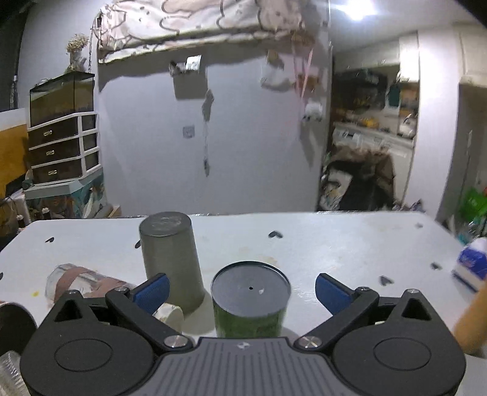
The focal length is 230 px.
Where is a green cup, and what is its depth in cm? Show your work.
Pixel: (250, 303)
Endpoints: (212, 299), (289, 299)
Span in the image = 289 - 212 = 77 px
Physical span ~ 6.8 cm
Distance from the camera = focal length * physical span / span in the image = 230 * 6.8 / 77 = 20.3 cm
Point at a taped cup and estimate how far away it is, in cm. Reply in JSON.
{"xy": [88, 281], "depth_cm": 20.2}
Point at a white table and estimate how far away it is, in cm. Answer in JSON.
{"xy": [334, 249], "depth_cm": 39.8}
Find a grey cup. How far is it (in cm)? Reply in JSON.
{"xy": [171, 259], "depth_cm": 24.2}
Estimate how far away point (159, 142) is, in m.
0.977
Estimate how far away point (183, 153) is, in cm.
101.8
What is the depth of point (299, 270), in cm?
35.0
